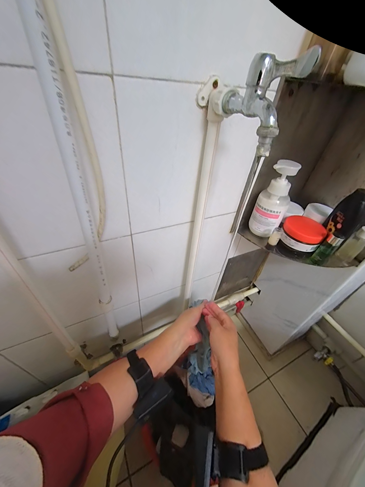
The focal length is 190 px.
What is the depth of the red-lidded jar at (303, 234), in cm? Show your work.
Opposite edges: (282, 224), (320, 244)
Actual size ≈ 10.5 cm
Apparent size = √((320 - 282)² + (244 - 224)²) = 43 px
Depth = focal length · actual size / apparent size = 190 · 10.5 / 43 = 46.4 cm
